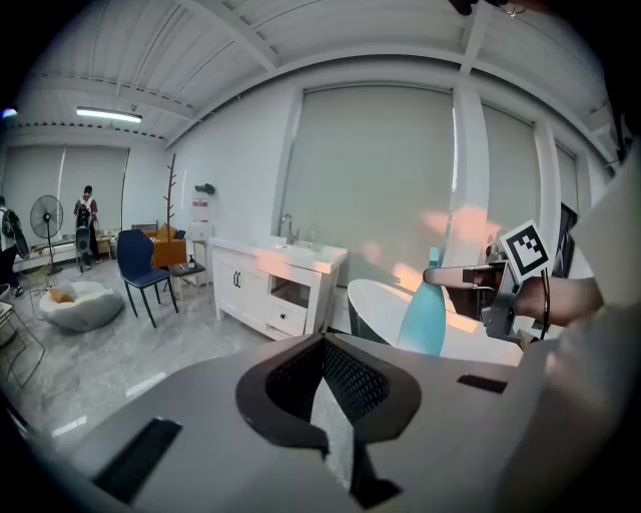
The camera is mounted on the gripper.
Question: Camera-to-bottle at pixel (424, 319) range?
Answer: The camera is 20 centimetres from the bottle at pixel (424, 319).

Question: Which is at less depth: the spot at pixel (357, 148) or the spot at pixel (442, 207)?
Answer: The nearer one is the spot at pixel (442, 207).

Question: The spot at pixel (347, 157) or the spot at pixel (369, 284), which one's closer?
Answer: The spot at pixel (369, 284) is closer to the camera.

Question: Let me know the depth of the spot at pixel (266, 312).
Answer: Its depth is about 97 centimetres.

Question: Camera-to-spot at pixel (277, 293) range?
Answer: It's roughly 103 centimetres from the lens.

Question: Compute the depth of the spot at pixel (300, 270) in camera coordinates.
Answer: Approximately 82 centimetres.

